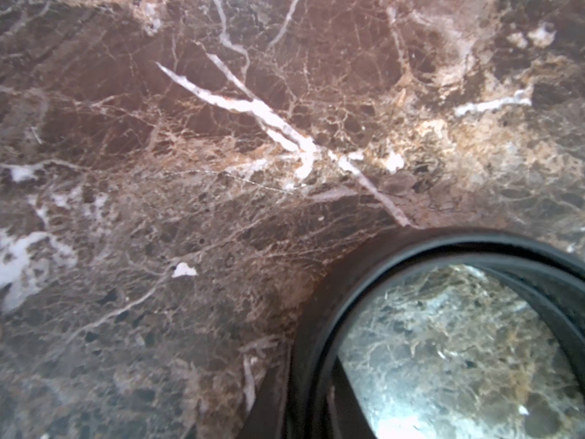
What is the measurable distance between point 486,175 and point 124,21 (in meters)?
0.170

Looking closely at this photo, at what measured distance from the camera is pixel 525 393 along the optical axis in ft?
0.301

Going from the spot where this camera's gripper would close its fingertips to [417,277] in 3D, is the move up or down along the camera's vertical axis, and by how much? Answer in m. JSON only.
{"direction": "up", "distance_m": 0.028}

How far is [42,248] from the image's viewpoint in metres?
0.100

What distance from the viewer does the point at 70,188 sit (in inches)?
4.02

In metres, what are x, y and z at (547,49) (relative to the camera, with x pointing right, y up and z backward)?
(0.118, 0.073, -0.107)

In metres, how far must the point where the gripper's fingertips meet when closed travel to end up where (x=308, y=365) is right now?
0.027

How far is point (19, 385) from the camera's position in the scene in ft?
0.306

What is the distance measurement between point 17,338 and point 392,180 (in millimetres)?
152

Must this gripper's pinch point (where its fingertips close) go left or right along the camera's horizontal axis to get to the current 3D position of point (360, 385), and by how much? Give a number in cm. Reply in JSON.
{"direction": "right", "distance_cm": 2.0}

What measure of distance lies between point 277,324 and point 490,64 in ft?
0.461

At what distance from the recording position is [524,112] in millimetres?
103

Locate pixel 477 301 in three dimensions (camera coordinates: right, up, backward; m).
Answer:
(0.072, -0.030, -0.093)

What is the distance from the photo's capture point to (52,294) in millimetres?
98

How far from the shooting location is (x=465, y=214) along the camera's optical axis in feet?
0.324

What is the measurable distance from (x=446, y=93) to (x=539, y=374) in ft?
0.368

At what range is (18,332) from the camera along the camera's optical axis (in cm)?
9.5

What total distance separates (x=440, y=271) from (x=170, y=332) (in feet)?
0.344

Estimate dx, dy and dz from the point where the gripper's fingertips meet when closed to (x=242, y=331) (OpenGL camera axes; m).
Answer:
(-0.023, 0.009, 0.001)

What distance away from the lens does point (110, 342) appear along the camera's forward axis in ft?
0.315

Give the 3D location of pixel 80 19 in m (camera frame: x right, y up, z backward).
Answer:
(-0.093, 0.082, -0.110)

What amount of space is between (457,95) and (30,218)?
0.182m
